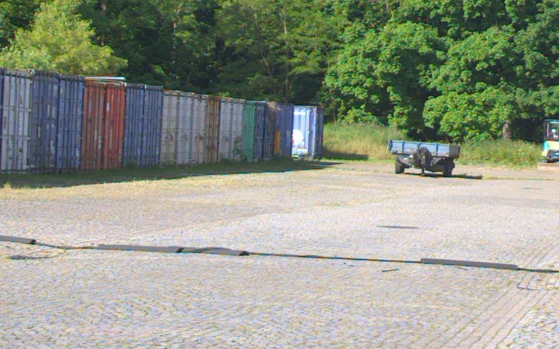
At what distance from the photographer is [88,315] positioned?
1666cm

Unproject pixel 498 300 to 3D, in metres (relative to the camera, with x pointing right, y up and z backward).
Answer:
(2.18, -1.24, -21.17)

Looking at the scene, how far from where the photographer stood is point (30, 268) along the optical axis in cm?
2205

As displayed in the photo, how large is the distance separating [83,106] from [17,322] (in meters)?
41.0

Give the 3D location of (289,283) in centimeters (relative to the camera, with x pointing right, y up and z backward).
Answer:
(10, -109, -2155)

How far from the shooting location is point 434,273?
2446 cm

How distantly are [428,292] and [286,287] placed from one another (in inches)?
63.8

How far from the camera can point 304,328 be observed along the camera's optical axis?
54.7 ft

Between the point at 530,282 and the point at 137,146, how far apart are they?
3863 centimetres

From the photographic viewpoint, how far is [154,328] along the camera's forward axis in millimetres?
15824

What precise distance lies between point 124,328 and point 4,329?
96cm

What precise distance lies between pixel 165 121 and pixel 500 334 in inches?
1946

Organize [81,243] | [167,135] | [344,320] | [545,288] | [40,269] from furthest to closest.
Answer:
[167,135], [81,243], [545,288], [40,269], [344,320]

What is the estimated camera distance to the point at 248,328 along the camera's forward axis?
16347mm

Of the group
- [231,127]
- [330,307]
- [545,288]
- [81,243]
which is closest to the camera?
[330,307]

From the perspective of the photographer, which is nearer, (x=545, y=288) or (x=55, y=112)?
(x=545, y=288)

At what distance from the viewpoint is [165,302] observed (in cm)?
1834

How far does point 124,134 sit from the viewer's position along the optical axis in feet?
201

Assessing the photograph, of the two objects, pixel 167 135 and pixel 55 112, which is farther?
pixel 167 135

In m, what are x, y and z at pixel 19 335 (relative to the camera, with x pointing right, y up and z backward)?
(-1.78, -1.10, -14.74)

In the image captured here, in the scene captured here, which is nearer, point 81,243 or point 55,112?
point 81,243

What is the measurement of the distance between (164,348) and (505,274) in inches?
454

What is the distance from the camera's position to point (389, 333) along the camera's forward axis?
1661 cm
